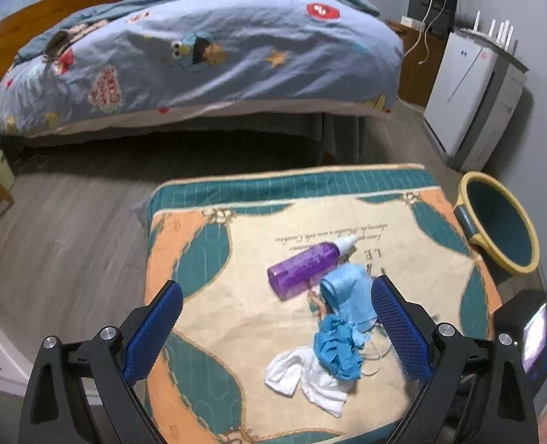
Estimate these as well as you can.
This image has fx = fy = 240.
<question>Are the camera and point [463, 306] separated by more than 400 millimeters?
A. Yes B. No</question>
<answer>B.</answer>
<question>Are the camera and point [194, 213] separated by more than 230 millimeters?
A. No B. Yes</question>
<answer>B.</answer>
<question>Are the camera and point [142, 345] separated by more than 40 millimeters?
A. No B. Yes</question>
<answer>B.</answer>
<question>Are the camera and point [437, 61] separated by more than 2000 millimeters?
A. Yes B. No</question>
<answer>B.</answer>
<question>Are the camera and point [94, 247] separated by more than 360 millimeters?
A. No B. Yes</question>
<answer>B.</answer>
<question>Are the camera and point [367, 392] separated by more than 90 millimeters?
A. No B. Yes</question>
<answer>B.</answer>
